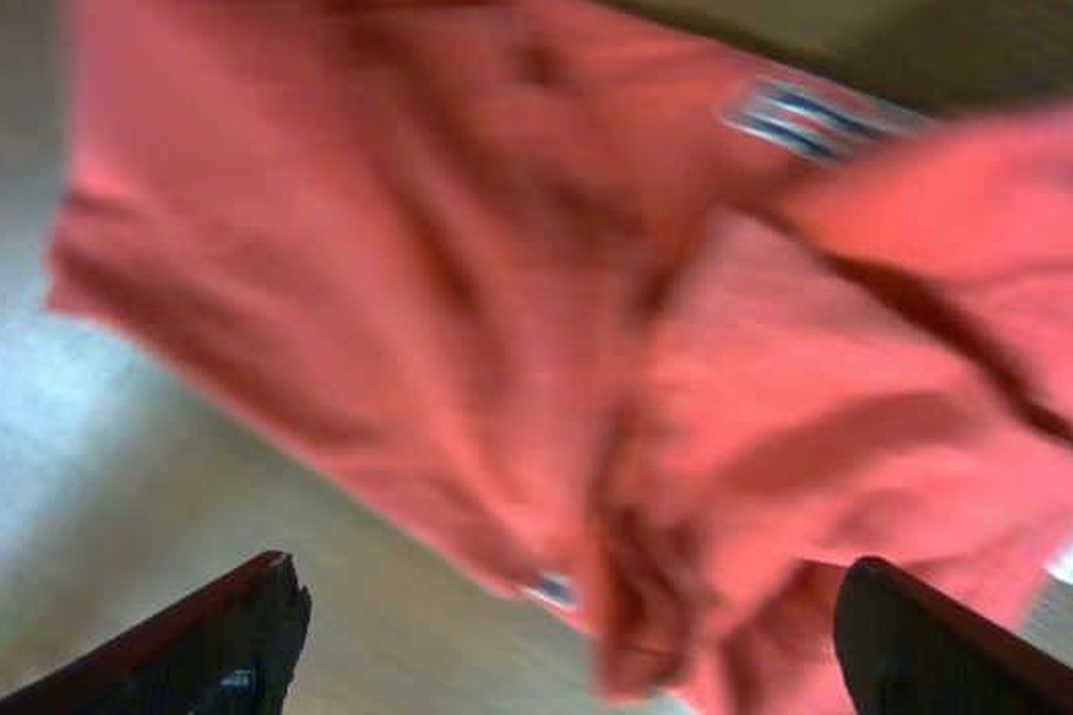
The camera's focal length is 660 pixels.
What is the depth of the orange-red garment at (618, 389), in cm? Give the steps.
True size ~ 20.7 cm
Edge pixels: (585, 619), (672, 31)
Size in the image = sqrt((672 - 585)**2 + (619 - 31)**2) = 594 px
Depth = focal length * true size / size in the image = 660 * 20.7 / 594 = 23.0 cm
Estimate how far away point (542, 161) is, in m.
0.230
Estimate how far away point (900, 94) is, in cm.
22.0
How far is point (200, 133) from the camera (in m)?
0.243
